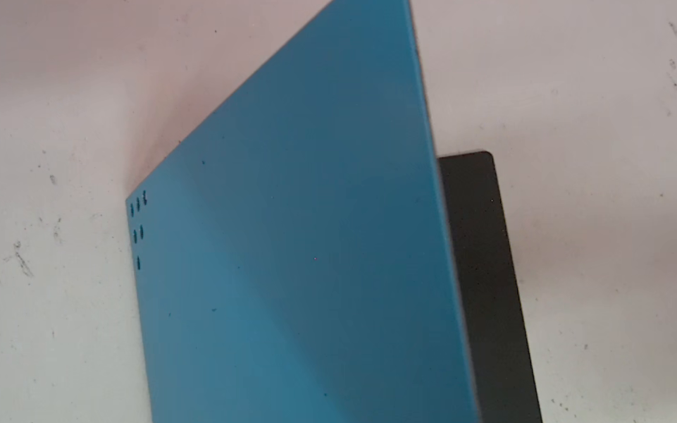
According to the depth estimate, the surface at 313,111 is 11.8 centimeters from the camera.
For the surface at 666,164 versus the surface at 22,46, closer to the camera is the surface at 22,46.
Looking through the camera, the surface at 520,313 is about 33.8 centimeters away.
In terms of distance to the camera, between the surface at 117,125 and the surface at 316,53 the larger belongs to the surface at 117,125.
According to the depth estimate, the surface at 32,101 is 29.3 centimeters from the camera.
